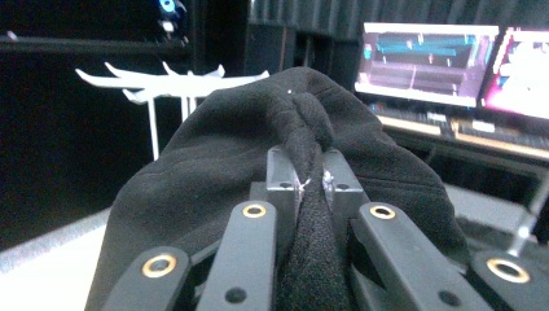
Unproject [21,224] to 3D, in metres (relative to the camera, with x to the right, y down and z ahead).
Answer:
(-1.082, 0.298, 1.198)

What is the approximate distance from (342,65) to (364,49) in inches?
9.31

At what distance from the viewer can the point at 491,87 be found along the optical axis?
1.349 meters

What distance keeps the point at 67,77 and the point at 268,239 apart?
144.2cm

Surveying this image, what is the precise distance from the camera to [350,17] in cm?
172.7

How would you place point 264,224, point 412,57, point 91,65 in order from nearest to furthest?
point 264,224
point 91,65
point 412,57

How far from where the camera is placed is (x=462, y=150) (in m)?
1.128

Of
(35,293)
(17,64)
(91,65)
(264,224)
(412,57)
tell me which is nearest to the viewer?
(264,224)

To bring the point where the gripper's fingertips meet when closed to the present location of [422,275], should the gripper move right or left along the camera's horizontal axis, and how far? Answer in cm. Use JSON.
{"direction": "right", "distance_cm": 2.0}

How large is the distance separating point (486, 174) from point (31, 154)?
229.4cm

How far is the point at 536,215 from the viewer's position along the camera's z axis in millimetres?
1311

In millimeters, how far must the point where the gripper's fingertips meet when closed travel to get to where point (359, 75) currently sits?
1706

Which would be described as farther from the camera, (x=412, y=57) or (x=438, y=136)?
(x=412, y=57)

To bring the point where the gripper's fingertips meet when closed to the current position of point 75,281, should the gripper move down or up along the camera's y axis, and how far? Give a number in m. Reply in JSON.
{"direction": "down", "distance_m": 0.235}

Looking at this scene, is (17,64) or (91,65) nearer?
(17,64)

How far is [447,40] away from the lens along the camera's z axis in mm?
1404

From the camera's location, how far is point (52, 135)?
118.5 cm

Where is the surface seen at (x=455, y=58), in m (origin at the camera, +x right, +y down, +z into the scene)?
(0.909, -0.483, 1.402)

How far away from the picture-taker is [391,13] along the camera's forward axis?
62.05 inches

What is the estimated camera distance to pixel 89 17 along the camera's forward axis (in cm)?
121.1

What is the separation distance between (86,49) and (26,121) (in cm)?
37.1

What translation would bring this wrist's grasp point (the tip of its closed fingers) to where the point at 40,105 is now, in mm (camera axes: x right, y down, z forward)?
(-945, -206, 1008)

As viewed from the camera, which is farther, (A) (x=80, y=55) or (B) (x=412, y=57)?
(B) (x=412, y=57)

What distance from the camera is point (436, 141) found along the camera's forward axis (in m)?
1.162

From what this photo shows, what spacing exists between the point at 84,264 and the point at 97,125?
94.7cm

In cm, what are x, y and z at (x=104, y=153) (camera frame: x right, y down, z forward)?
(-84.5, -0.8, 139.4)

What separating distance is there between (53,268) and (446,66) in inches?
67.80
